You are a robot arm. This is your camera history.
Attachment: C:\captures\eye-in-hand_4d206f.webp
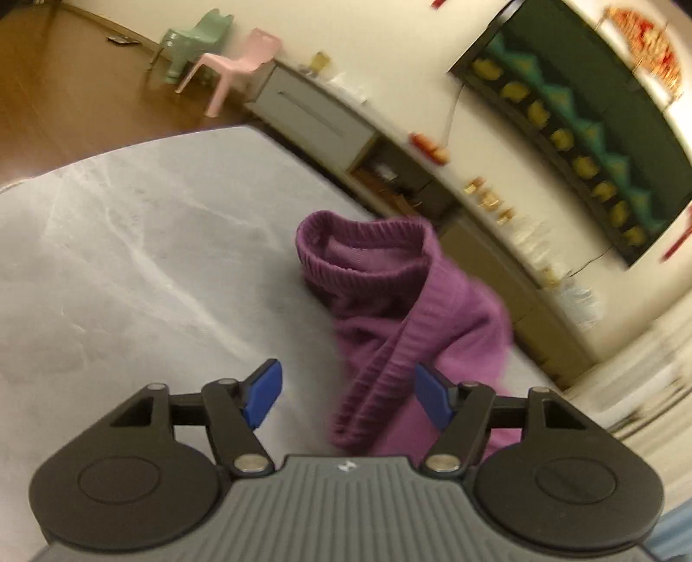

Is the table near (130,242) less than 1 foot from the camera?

Yes

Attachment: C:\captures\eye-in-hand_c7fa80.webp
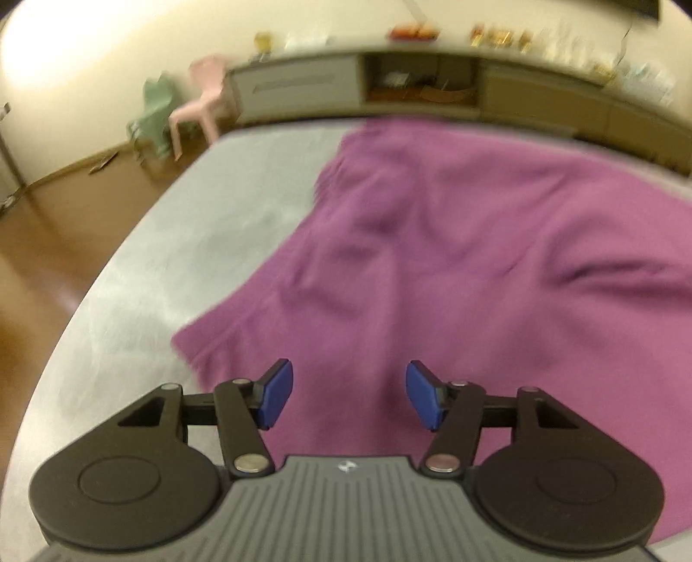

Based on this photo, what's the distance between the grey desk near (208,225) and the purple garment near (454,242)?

About 0.7 feet, straight-line.

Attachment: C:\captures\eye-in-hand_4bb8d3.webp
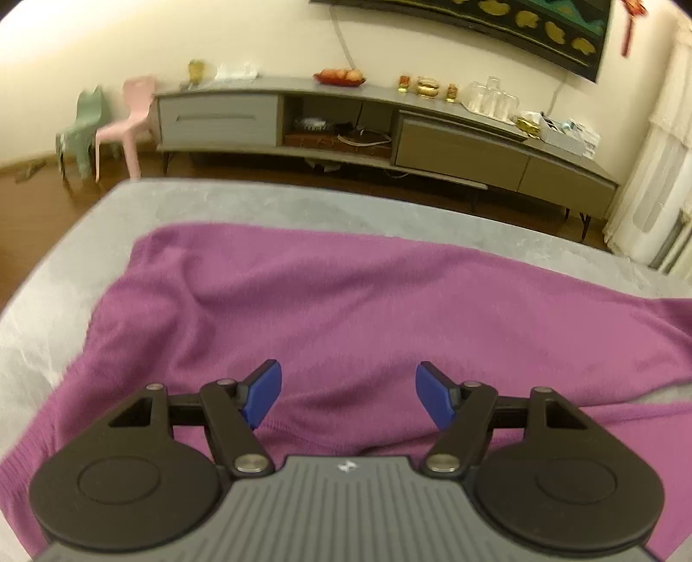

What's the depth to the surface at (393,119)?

I'd say 4.1 feet.

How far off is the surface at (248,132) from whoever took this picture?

Its depth is about 3.9 feet.

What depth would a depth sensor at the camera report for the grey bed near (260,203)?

About 1.3 feet from the camera.

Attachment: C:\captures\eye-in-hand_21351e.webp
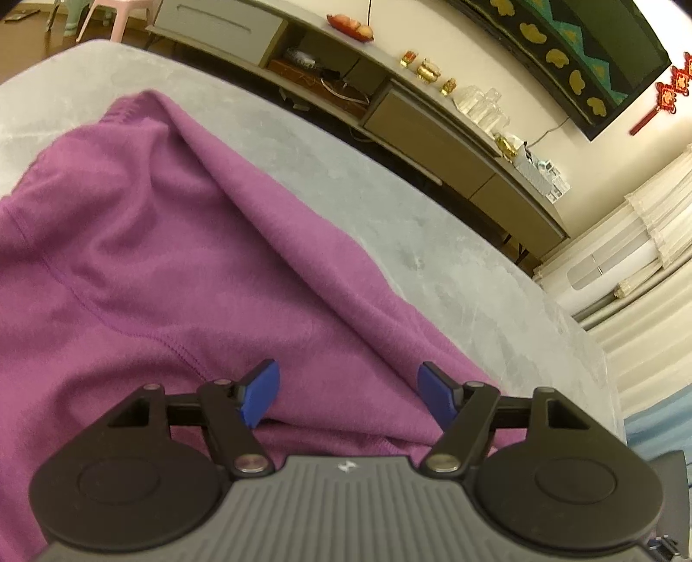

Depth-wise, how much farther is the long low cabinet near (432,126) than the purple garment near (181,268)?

About 3.0 feet further away.

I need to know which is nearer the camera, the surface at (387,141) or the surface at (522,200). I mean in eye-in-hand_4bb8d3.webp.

The surface at (387,141), I think.

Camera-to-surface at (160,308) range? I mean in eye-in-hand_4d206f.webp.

Around 0.7 feet.

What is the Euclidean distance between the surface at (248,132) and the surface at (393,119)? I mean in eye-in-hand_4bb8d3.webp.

Somewhere around 2.1 feet.

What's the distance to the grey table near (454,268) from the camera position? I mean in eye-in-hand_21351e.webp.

It's roughly 1.2 feet from the lens.

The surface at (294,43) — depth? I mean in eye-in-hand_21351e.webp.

It's about 3.5 feet away.

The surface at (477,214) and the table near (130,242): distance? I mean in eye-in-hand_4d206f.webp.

Around 4.3 feet.

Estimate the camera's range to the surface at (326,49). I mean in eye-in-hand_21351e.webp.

I'd estimate 3.8 feet.

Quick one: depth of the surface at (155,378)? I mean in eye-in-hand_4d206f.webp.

The camera is 0.6 feet from the surface at (155,378).

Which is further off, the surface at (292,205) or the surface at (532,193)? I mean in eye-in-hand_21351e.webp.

The more distant is the surface at (532,193).

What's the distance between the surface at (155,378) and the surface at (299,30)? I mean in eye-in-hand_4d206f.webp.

That's roughly 6.3 feet.

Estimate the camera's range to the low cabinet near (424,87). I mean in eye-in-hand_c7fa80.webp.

Somewhere near 3.7 feet.

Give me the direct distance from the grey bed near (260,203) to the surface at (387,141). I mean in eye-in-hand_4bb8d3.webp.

Approximately 3.5 feet.

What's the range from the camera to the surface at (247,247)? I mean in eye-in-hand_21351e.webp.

That's 0.6 feet.

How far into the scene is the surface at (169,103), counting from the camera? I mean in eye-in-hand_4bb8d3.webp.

3.6 feet or so.

